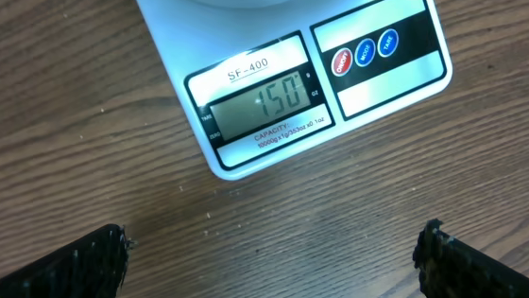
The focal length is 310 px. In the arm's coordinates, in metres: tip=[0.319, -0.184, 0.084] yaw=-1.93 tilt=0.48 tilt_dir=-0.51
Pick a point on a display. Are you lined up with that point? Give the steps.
Display: pixel (278, 98)
Where the gripper would land: (262, 192)
Gap right in the image ≈ 0.007 m
Gap up in the image ≈ 0.055 m
Image right, in the arm's axes = (cos(yaw), sin(yaw)) = (cos(-1.93), sin(-1.93)) = (-0.352, -0.936)
Image up, in the arm's axes = (-sin(yaw), cos(yaw)) = (0.936, -0.352)
Move = gap right * image right + gap up * image up = 0.007 * (-0.352, -0.936) + 0.055 * (0.936, -0.352) = (0.049, -0.026) m
Goal = tip + move = (0.319, -0.184) + (0.049, -0.026) = (0.368, -0.210) m
Distance to move = sqrt(0.049^2 + (-0.026)^2) = 0.055 m
Lined up (within 0.02 m)? 0.055 >= 0.02, so no
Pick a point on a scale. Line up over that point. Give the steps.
Scale: pixel (297, 67)
Where the gripper would land: (262, 192)
Gap right in the image ≈ 0.018 m
Gap up in the image ≈ 0.073 m
Image right, in the arm's axes = (cos(yaw), sin(yaw)) = (cos(-1.93), sin(-1.93)) = (-0.352, -0.936)
Image up, in the arm's axes = (-sin(yaw), cos(yaw)) = (0.936, -0.352)
Move = gap right * image right + gap up * image up = 0.018 * (-0.352, -0.936) + 0.073 * (0.936, -0.352) = (0.062, -0.043) m
Goal = tip + move = (0.319, -0.184) + (0.062, -0.043) = (0.381, -0.227) m
Distance to move = sqrt(0.062^2 + (-0.043)^2) = 0.075 m
Already lined up (within 0.02 m)? 0.075 >= 0.02, so no
